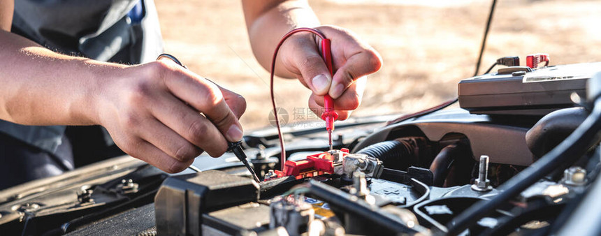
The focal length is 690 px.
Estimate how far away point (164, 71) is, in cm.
67.3
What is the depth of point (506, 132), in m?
0.762
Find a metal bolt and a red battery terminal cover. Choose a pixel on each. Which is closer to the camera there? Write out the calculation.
Metal bolt: pixel (483, 176), depth ≈ 67.6 cm
Red battery terminal cover: pixel (310, 165), depth ≈ 77.6 cm
Depths: 67.6 < 77.6
Closer: metal bolt
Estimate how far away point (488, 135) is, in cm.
77.8
